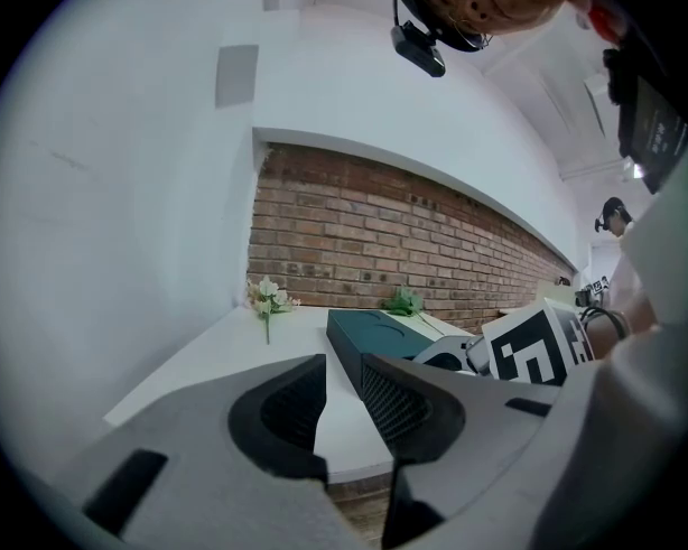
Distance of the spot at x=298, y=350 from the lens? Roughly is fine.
33 cm
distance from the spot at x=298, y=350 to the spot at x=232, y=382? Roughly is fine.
29 cm
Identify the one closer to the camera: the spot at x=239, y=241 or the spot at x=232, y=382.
the spot at x=232, y=382
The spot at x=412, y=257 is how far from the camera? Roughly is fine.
79 cm
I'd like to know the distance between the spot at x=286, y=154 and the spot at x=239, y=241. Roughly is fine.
43 cm
